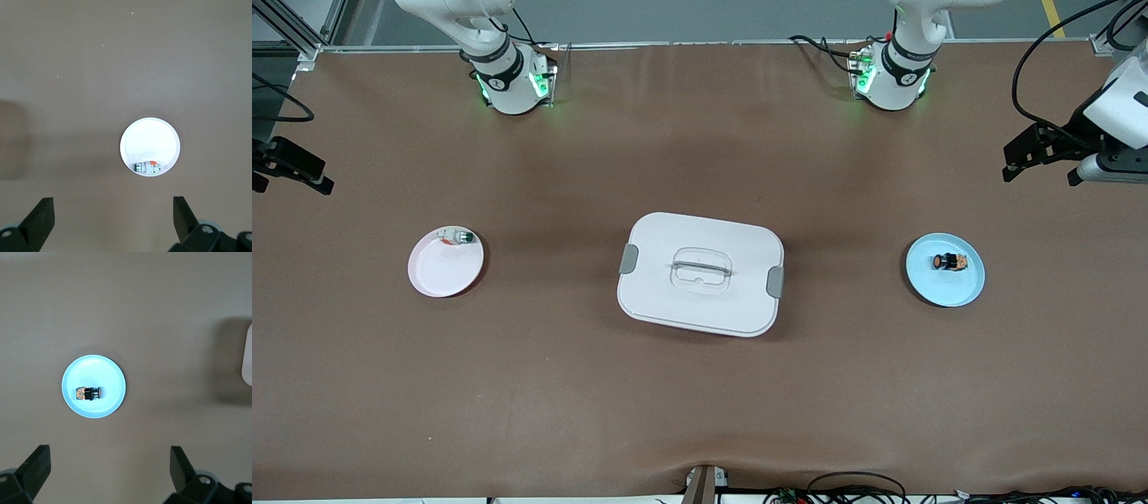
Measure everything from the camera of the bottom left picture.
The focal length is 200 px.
- How far does the orange switch at pixel (x=89, y=393) lie from the point of view of this shot?
- 57.1 centimeters
- Now determine: the spot at pixel (x=5, y=480) or the spot at pixel (x=176, y=265), which is farther from the camera?
- the spot at pixel (x=176, y=265)
- depth from camera for the small blue plate at pixel (x=105, y=370)
- 59.6 centimeters
